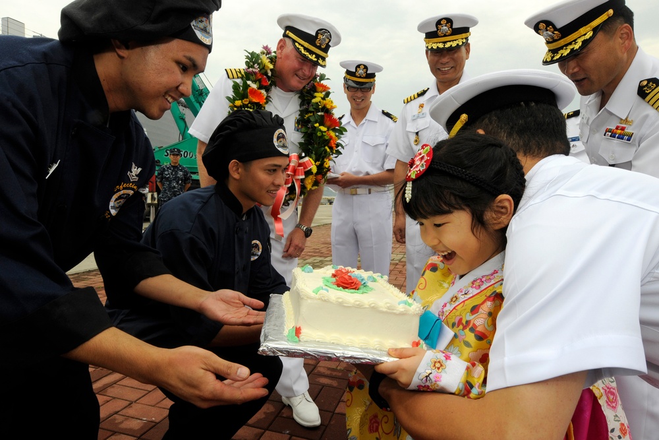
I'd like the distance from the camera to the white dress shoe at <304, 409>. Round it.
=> That's 1.8 m.
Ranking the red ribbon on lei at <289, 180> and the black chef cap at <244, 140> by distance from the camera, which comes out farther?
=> The red ribbon on lei is the more distant one.
